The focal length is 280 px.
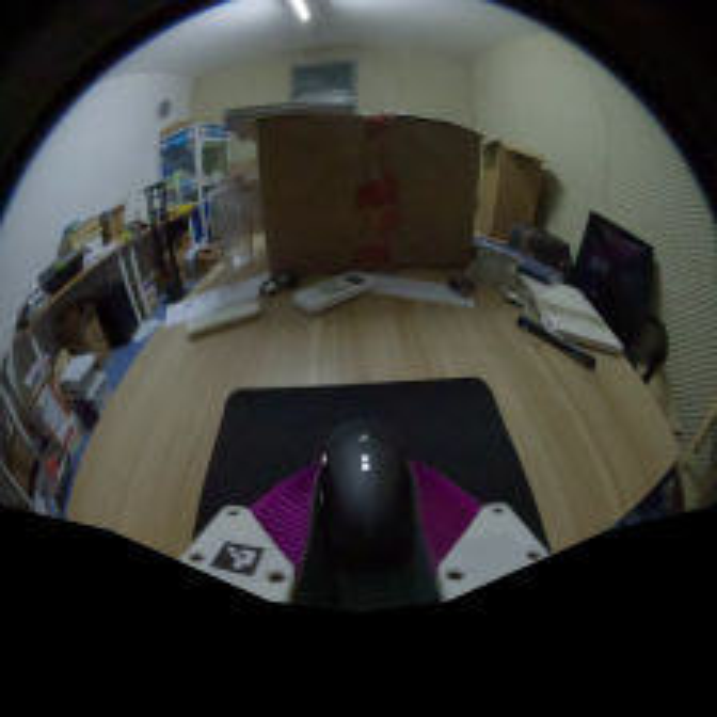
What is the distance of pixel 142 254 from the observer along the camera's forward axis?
2.01 metres

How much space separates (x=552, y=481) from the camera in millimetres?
179

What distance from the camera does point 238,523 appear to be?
0.09 metres

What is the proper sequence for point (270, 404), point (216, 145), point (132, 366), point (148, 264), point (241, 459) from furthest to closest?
point (216, 145), point (148, 264), point (132, 366), point (270, 404), point (241, 459)

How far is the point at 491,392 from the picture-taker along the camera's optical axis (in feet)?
0.83

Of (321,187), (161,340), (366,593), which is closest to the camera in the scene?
(366,593)

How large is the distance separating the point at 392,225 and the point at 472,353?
28.4 cm

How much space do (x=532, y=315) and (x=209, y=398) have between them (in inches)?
19.07

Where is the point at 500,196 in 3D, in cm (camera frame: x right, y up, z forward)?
(104.8, 118.8, 161.5)

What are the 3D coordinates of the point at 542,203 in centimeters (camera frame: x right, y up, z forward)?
(145.1, 122.2, 158.6)

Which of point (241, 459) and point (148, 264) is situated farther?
point (148, 264)

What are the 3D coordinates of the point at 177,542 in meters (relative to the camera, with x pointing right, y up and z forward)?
(-0.136, -0.139, 0.138)

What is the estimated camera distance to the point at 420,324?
1.212 feet

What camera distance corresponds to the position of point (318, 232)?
450 mm

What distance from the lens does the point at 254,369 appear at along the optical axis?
296 mm

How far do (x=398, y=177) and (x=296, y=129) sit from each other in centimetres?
19.6

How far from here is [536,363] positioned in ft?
1.00

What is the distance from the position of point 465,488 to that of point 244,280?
20.12 inches

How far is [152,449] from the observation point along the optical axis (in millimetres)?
202

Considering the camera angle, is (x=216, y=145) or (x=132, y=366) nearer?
(x=132, y=366)

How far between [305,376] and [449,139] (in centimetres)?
47.8

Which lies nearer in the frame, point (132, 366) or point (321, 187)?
point (132, 366)

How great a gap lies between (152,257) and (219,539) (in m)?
3.12
